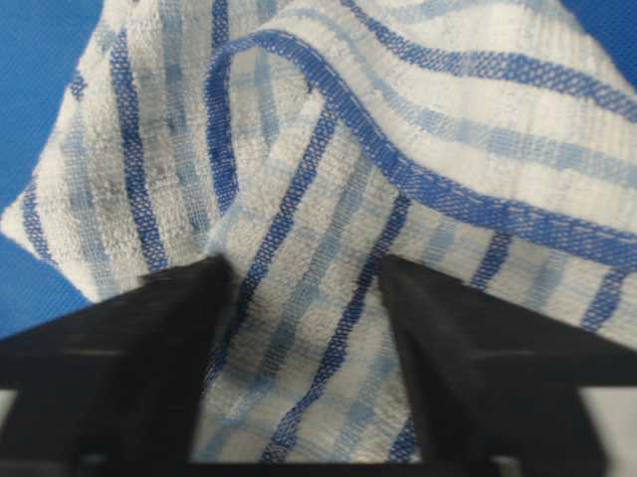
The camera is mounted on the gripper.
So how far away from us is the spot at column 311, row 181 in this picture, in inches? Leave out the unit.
5.9
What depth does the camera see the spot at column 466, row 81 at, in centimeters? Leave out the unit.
14.6
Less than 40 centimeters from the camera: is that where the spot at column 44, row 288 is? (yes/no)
yes
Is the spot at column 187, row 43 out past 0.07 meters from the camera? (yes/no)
yes
